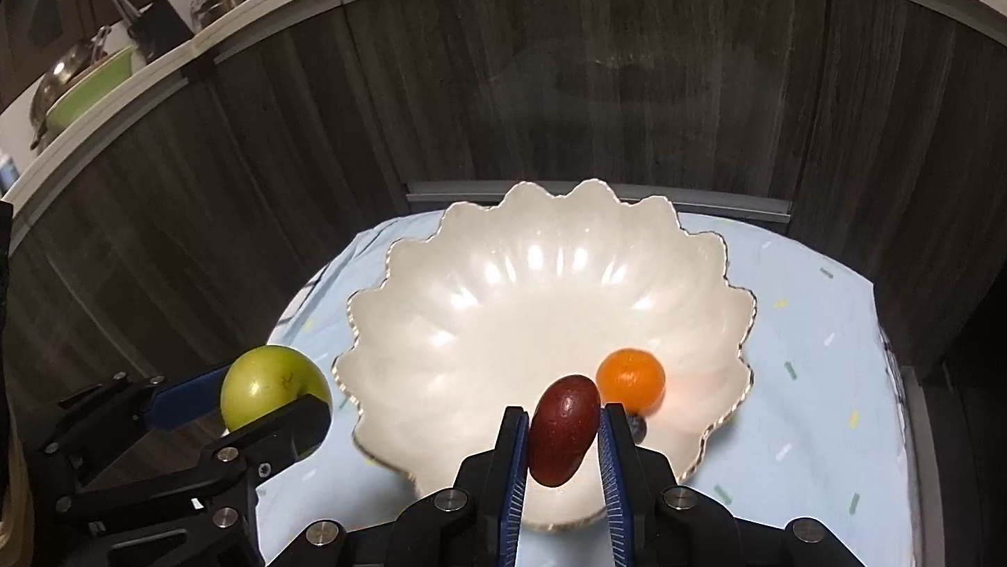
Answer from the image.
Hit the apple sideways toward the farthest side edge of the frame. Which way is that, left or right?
Right
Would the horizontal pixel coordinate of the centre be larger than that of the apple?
Yes
